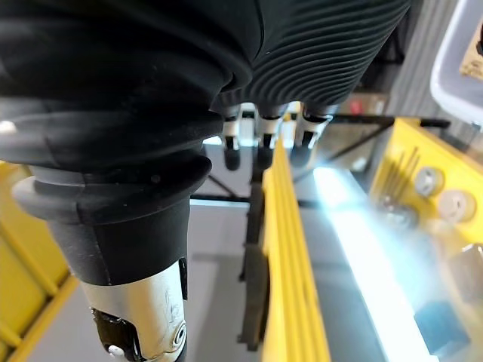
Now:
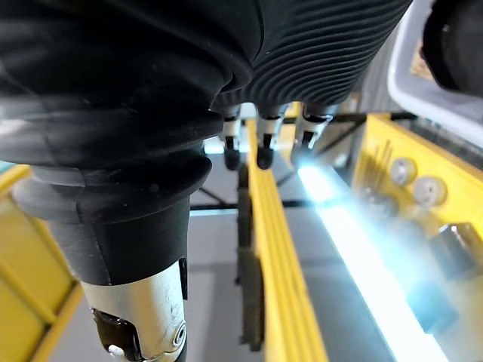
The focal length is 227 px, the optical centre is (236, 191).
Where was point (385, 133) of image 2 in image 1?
[413, 139]
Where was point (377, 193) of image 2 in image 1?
[397, 202]
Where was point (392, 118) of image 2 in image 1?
[421, 124]
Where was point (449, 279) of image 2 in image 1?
[465, 302]
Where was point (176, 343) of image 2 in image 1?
on the gripper
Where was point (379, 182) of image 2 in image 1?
[401, 190]
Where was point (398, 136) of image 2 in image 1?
[427, 144]
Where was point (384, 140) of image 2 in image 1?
[411, 147]
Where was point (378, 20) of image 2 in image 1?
on the gripper
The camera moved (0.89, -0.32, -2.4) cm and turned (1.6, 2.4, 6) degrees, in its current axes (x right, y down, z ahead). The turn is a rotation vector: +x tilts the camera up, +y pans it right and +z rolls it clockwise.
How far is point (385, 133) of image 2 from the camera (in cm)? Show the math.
In image 1: (413, 139)
Lens distortion: small
With the camera's turn undone = (413, 139) rotated by (-1.6, -2.4, -6) degrees = (391, 130)
Disparity in x = 391 - 385 = 6 px, too small to triangulate
Estimated depth ≈ 78.7 cm
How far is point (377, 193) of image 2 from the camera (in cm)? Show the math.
In image 1: (397, 202)
Lens distortion: small
With the camera's turn undone = (397, 202) rotated by (-1.6, -2.4, -6) degrees = (384, 192)
Disparity in x = 384 - 377 = 7 px, too small to triangulate
Estimated depth ≈ 81.2 cm
